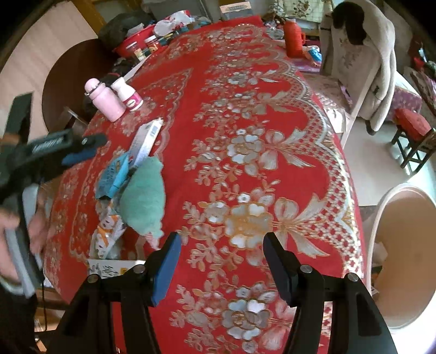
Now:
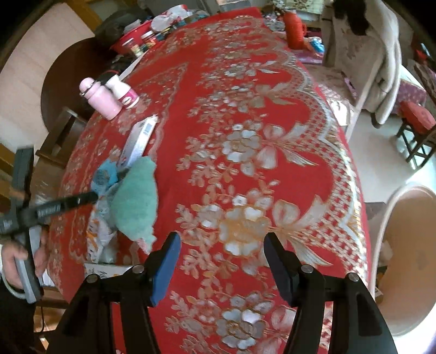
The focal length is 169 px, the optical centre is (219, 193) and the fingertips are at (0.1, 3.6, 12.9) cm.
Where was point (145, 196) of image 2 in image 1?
[153, 193]
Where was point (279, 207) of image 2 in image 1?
[280, 204]
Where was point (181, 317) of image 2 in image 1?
[187, 311]
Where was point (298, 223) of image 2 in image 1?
[298, 218]
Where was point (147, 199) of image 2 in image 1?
[155, 196]
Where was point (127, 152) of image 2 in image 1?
[134, 153]
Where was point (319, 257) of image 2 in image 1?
[318, 248]
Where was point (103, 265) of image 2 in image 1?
[109, 260]
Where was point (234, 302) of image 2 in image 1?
[240, 293]
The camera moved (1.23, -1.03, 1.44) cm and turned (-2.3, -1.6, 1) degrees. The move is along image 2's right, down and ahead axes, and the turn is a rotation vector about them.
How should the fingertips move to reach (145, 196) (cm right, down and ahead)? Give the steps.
Match in image 1: (153, 193)
Lens distortion: too large to triangulate
Depth: about 18.0 cm
Right of the camera: about -8.5 cm
Down from the camera: about 0.3 cm
From the fingertips = (right, down, depth) - fingertips = (-8.5, 0.3, 18.0) - (0.1, 3.6, 12.9) = (-8.6, -3.3, 5.1) cm
Between the fingers? no
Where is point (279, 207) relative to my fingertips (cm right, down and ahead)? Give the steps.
Match in image 1: (280, 204)
Lens distortion: small
Without the rotation = (280, 204) rotated by (2.3, 1.6, -1) degrees = (285, 196)
Shift in y = 196 - 207 = -11 px
Pixels from centre = 196 - 193 = 3 px
Depth = (focal length * move down - pixels from centre * move ahead) / shift = (169 * (-1.03) - 3 * 1.44) / (-11) = (-174.07 - 4.32) / (-11) = -178.39 / (-11) = 16.2 cm
Right of the camera: about 6.1 cm
Down from the camera: about 1.4 cm
From the fingertips = (right, down, depth) - fingertips = (6.1, 1.4, 16.2) - (0.1, 3.6, 12.9) = (6.0, -2.2, 3.3) cm
Between the fingers? no
